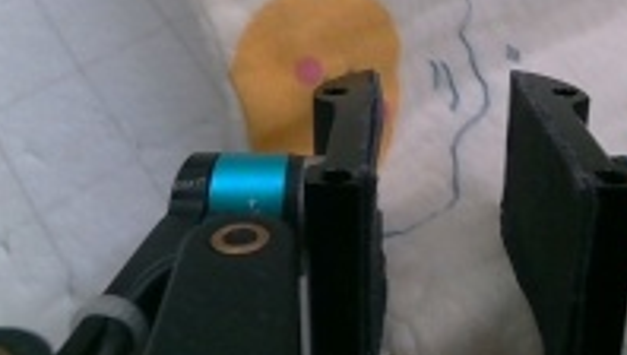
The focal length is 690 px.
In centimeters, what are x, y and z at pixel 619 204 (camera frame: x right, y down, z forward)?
(3.2, 0.3, 7.1)

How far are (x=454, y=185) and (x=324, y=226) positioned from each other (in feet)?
0.156

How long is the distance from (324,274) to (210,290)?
0.053ft

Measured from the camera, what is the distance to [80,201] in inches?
5.07

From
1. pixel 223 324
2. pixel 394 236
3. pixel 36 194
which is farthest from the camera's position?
pixel 36 194

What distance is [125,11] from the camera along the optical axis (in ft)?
0.479

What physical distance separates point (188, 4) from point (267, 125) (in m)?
0.050

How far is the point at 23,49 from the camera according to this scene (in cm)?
14.1

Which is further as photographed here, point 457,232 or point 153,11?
point 153,11

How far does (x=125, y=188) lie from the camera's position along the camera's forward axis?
0.130 m

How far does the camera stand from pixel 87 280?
12.3 cm

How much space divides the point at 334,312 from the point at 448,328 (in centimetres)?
2.7

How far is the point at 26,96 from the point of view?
0.136m

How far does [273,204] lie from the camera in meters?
0.080

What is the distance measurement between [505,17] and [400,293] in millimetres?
69

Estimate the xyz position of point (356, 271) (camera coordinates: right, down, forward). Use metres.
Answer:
(0.005, 0.010, 0.077)

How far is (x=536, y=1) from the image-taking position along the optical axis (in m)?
0.143

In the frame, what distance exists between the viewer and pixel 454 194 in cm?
11.6

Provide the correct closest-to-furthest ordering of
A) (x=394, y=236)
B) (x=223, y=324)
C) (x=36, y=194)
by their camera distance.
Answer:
(x=223, y=324), (x=394, y=236), (x=36, y=194)

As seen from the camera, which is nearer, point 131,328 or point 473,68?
point 131,328

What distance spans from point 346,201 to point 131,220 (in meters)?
0.065

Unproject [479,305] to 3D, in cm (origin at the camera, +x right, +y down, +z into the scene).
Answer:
(2.4, 1.8, 10.0)
